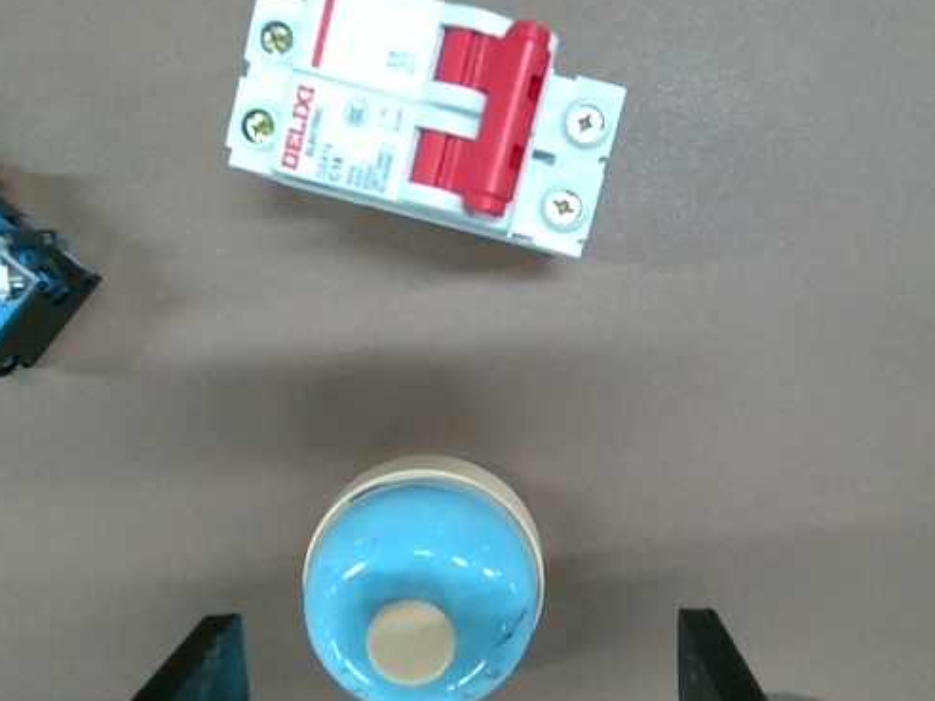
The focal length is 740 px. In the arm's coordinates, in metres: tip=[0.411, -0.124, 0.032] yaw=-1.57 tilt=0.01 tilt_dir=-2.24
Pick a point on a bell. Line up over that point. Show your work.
Bell: pixel (424, 584)
Where the gripper would land: (462, 616)
Gap right in the picture ≈ -0.008 m
Gap up in the picture ≈ 0.007 m
Picture right, in the arm's axes = (cos(yaw), sin(yaw)) = (cos(-1.57), sin(-1.57)) = (0.001, -1.000)
Picture up, in the arm's axes = (-sin(yaw), cos(yaw)) = (1.000, 0.001)
Move = gap right × picture right + gap up × picture up = -0.008 × (0.001, -1.000) + 0.007 × (1.000, 0.001) = (0.007, 0.008) m
Target = tip + move = (0.411, -0.124) + (0.007, 0.008) = (0.418, -0.116) m
Length of the move = √(0.007² + 0.008²) = 0.011 m
Lined up to begin with (within 0.02 m)? 0.011 < 0.02, so yes
